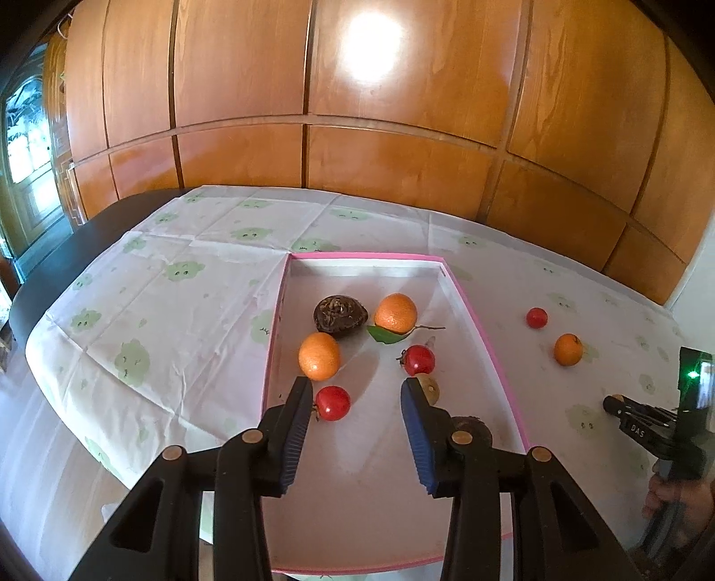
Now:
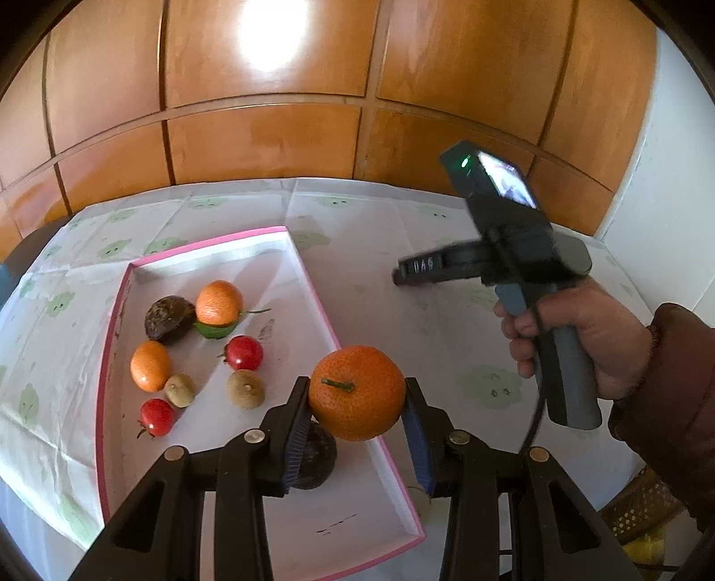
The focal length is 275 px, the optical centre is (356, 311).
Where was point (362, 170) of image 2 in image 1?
[485, 214]
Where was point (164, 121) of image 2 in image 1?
[306, 125]
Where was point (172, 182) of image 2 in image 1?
[304, 185]
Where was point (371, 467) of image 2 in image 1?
hidden
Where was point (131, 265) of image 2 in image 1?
[290, 256]
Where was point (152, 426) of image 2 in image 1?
[329, 411]
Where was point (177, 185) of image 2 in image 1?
[310, 189]
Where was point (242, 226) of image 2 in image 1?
[391, 246]
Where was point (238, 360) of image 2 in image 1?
[416, 365]
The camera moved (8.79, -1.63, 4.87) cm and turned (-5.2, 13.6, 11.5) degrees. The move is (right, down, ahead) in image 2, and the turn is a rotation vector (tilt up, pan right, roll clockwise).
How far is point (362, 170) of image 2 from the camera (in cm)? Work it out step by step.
In image 1: (485, 214)
Lens distortion: too large to triangulate
Depth by eye ~ 48.0 cm
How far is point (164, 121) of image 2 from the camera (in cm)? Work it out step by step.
In image 1: (306, 125)
Lens distortion: too large to triangulate
Depth by eye ~ 32.9 cm
